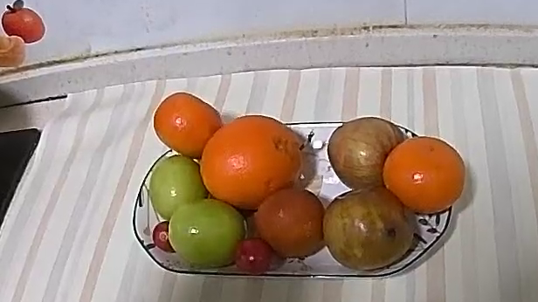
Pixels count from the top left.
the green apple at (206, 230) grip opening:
0.060 m
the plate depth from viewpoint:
0.433 m
